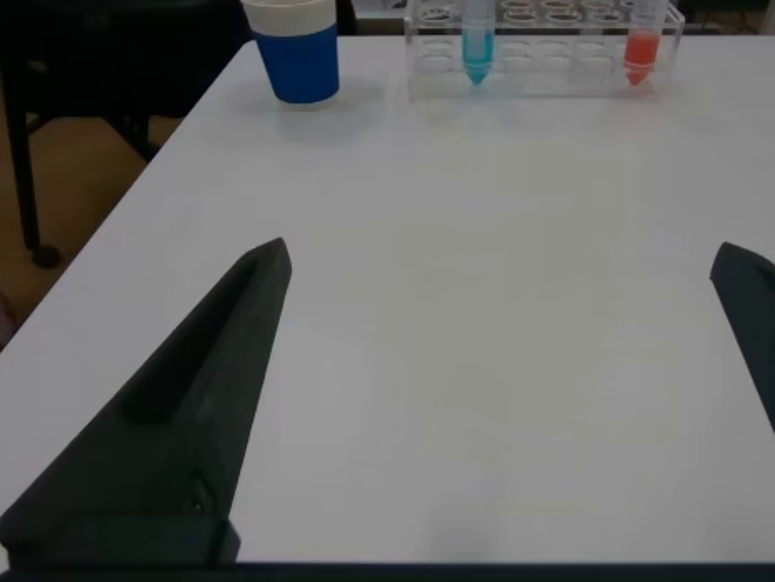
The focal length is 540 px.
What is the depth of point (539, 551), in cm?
21.3
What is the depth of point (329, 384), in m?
0.27
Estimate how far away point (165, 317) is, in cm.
30.3
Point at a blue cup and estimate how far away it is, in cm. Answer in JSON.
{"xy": [289, 7], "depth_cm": 41.2}
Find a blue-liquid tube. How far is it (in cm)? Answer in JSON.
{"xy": [474, 34], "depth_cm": 46.0}
